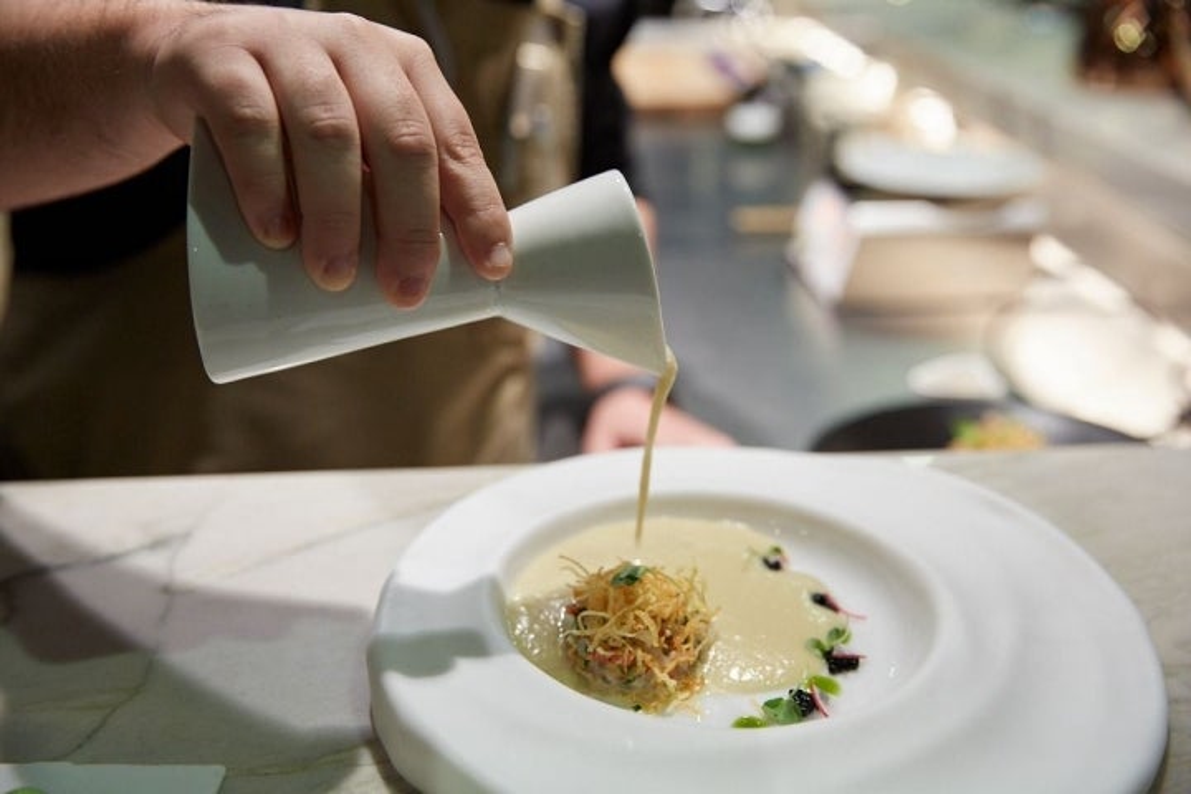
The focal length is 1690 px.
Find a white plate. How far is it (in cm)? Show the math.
Location: (937, 166)
Edge pixels: (834, 157), (1042, 174)
Apparent size = √((1042 − 834)² + (174 − 157)²) = 209 px
Physical size ≈ 25.0 cm
Depth = focal length × physical size ÷ apparent size = 1690 × 25.0 ÷ 209 = 202.2 cm
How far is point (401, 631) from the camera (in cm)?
99.9
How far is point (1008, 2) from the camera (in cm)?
261.3
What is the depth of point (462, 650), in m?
0.98
